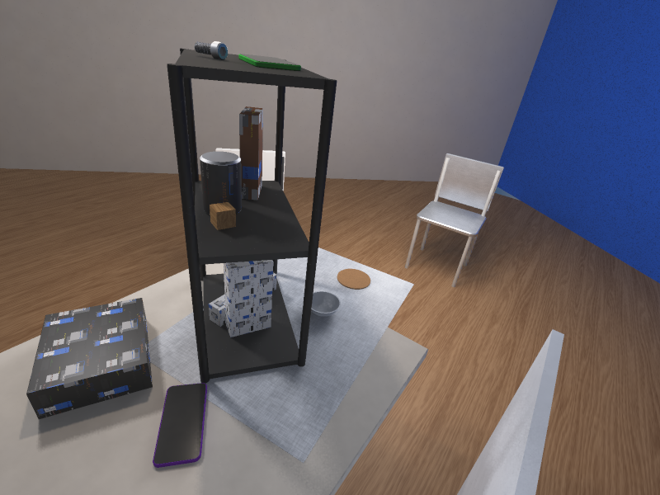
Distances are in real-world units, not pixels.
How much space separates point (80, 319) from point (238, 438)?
405mm

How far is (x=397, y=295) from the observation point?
1.012 metres

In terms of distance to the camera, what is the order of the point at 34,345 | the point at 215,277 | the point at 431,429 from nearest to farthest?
the point at 34,345, the point at 215,277, the point at 431,429

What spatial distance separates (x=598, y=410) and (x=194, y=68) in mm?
2340

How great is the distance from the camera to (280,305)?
35.31 inches

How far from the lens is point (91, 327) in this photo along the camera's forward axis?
697mm

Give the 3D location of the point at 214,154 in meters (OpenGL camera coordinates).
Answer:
(-0.219, 0.175, -0.665)

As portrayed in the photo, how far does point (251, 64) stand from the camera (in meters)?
0.546

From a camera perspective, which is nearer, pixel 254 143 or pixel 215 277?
pixel 254 143

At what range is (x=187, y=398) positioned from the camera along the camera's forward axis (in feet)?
2.139

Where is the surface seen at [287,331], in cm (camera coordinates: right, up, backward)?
(-9.9, -19.5, -82.2)

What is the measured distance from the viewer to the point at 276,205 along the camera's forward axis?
0.762 m

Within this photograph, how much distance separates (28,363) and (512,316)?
254.7cm

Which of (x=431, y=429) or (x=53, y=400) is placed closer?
(x=53, y=400)

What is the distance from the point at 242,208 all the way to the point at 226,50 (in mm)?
290

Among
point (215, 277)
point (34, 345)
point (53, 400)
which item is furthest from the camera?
point (215, 277)

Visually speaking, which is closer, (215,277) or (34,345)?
(34,345)

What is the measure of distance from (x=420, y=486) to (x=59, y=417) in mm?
1323

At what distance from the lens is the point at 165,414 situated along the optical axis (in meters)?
0.620

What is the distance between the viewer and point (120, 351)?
0.655 metres

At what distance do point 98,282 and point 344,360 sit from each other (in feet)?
6.868

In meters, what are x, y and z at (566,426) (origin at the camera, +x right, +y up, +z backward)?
(1.151, -0.873, -1.714)

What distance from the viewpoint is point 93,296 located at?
2124 mm
